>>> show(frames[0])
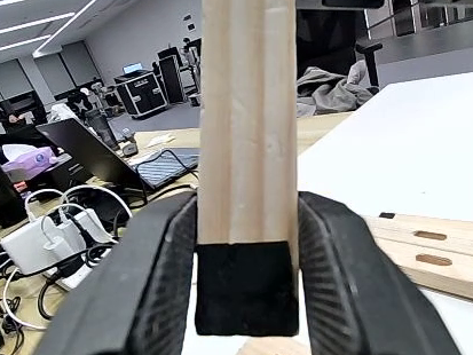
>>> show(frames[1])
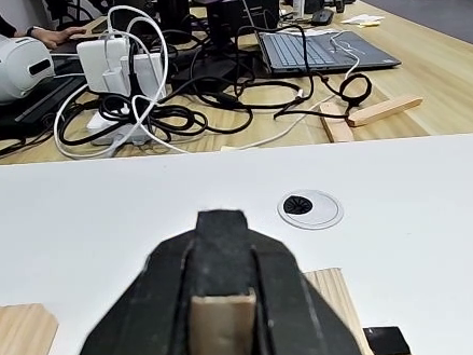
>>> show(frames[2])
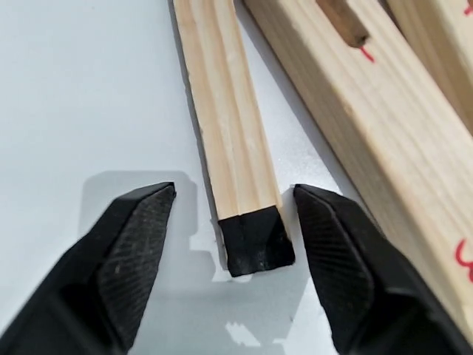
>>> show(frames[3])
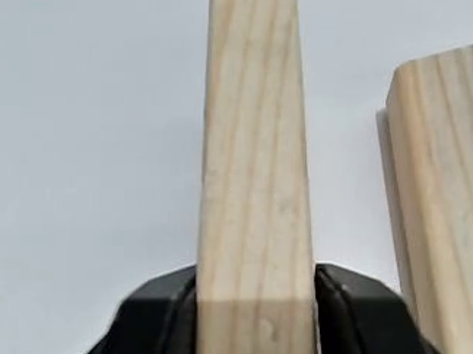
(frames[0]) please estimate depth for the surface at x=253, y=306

The camera is 0.091 meters from the surface at x=253, y=306.

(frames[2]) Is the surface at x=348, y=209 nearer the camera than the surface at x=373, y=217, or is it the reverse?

I'd say the surface at x=348, y=209.

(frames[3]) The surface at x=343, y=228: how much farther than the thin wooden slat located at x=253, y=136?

0.022 meters more distance.

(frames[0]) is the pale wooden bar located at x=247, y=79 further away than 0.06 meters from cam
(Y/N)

Y

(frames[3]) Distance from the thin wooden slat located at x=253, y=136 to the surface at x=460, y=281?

Approximately 0.057 meters.

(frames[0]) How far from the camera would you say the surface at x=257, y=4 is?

The surface at x=257, y=4 sits about 0.105 meters away.

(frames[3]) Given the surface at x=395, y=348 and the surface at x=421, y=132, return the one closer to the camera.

The surface at x=395, y=348, it seems.

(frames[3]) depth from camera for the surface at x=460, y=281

0.094 meters or so.

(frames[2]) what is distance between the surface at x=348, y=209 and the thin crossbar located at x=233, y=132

approx 0.054 meters

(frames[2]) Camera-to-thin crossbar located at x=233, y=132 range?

0.096 meters, roughly.

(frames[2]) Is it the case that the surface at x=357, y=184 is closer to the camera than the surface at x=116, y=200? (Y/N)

N

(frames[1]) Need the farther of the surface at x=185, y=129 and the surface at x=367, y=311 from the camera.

The surface at x=185, y=129 sits farther back.

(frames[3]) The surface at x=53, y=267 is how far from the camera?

It's 0.129 meters away.

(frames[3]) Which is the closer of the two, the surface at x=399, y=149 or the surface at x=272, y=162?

The surface at x=272, y=162.

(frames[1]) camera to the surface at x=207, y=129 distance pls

The surface at x=207, y=129 sits about 0.484 meters away.

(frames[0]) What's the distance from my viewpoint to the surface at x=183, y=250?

Around 0.082 meters.

